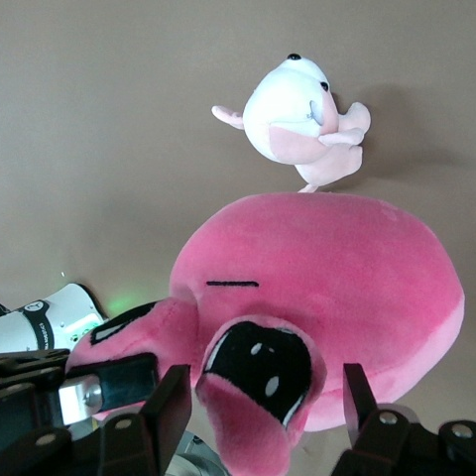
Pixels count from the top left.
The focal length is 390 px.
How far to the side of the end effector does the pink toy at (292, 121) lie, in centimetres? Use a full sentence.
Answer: The left/right displacement of the pink toy at (292, 121) relative to the tool tip is 1.4 cm right.
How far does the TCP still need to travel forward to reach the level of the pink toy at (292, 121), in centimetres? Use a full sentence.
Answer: Only counting the approach direction, the pink toy at (292, 121) is forward of the fingertip plane by 23.6 cm.
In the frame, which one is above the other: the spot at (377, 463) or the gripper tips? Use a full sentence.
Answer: In the frame, the gripper tips are above the spot at (377, 463).
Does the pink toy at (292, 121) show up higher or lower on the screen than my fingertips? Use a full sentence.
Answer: In the photo, the pink toy at (292, 121) appears higher than the fingertips.
